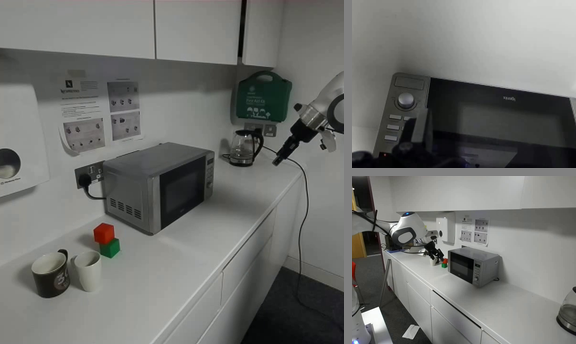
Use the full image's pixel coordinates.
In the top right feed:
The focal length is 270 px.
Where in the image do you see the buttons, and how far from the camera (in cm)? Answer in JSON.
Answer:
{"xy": [392, 127], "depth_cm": 48.8}

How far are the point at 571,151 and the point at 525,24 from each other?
0.862ft

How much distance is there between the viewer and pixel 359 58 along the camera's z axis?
0.555 meters

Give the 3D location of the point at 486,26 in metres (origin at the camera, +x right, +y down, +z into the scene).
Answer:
(0.039, -0.102, 0.484)

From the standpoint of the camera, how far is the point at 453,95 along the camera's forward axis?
1.844 ft

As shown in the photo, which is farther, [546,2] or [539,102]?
[539,102]

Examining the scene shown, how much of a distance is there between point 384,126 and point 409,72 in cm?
14.4

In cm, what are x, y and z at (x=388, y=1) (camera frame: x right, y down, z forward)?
(-12.7, -13.9, 44.7)

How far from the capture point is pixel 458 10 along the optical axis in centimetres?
45.8

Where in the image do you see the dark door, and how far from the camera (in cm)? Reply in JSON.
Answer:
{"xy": [502, 116], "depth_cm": 55.5}

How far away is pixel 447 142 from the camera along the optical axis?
1.632 ft

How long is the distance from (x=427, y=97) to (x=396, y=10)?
0.182 m

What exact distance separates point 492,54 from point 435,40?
0.382 feet

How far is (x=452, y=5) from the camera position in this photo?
0.450 m

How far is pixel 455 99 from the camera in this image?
0.557 metres

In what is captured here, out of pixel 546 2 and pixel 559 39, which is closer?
pixel 546 2

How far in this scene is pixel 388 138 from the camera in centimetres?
47.5

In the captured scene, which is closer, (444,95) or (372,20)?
(372,20)

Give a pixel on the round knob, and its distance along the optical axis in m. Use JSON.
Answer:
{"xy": [406, 100], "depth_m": 0.517}

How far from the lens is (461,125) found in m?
0.523
